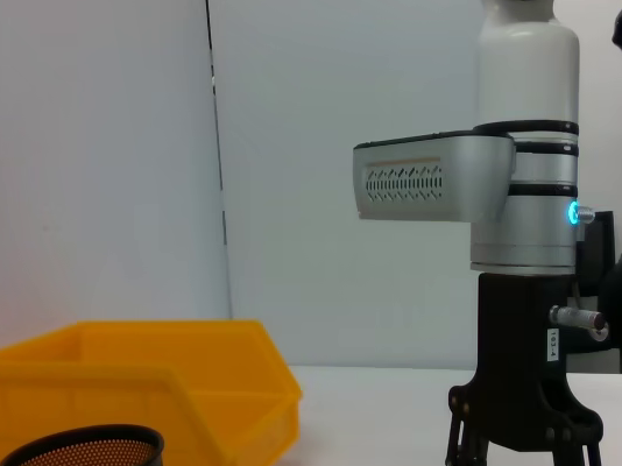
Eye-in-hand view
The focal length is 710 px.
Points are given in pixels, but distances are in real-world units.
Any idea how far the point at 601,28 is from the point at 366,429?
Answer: 231.5cm
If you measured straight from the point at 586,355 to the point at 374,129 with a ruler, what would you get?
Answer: 186.3cm
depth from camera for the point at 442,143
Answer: 37.3cm
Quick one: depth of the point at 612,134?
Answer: 262.0cm
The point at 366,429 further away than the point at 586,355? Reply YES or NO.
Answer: NO
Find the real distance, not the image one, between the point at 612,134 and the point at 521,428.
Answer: 247.7cm
